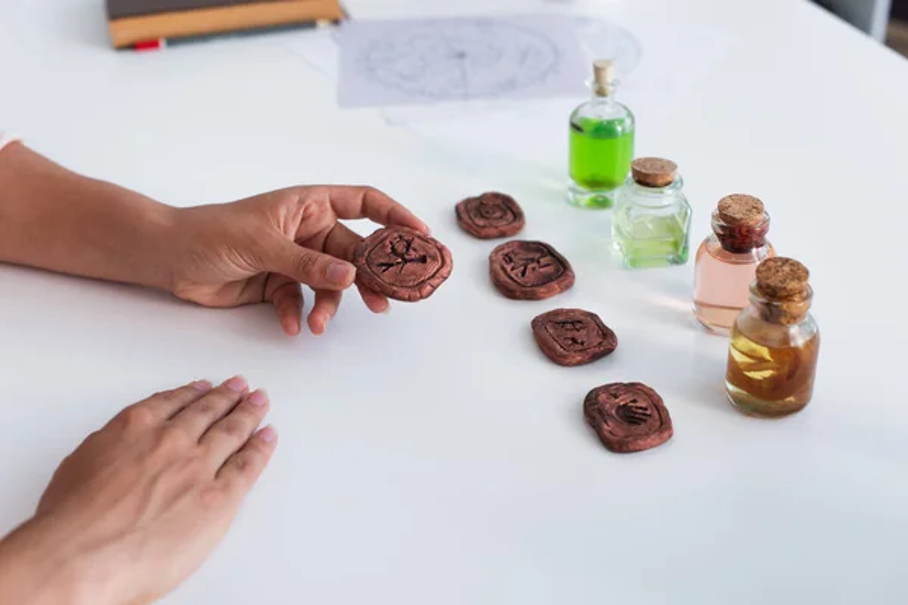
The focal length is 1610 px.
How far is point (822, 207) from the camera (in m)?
0.958
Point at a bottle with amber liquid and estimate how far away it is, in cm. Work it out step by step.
Pixel: (774, 344)
Edge pixels: (764, 416), (786, 259)
Apparent size = √((786 − 764)² + (416 − 259)²) = 159 px
True size ≈ 7.8 cm
Distance = focal length × true size / apparent size = 1610 × 7.8 / 159 = 79.0 cm
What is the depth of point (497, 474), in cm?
77.8
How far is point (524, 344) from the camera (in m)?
0.859
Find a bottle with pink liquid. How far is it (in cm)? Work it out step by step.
Pixel: (730, 260)
Edge pixels: (710, 330), (749, 195)
Apparent size = √((749 − 710)² + (330 − 195)²) = 141 px
True size ≈ 7.4 cm
Distance = focal length × true size / apparent size = 1610 × 7.4 / 141 = 84.5 cm
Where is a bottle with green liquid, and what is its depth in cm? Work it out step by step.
Pixel: (600, 142)
Edge pixels: (595, 207), (609, 61)
Apparent size = √((609 − 595)² + (207 − 61)²) = 147 px
True size ≈ 8.9 cm
Distance = focal length × true size / apparent size = 1610 × 8.9 / 147 = 97.5 cm
